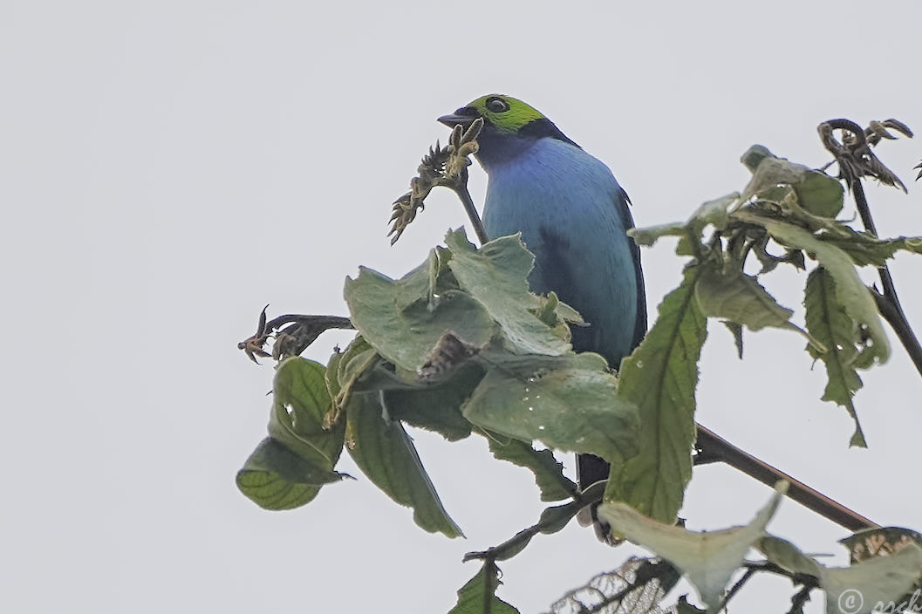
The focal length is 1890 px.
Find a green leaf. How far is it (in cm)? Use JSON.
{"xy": [663, 405], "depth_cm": 52.1}
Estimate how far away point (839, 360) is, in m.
0.59
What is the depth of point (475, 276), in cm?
56.3
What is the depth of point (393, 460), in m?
0.58
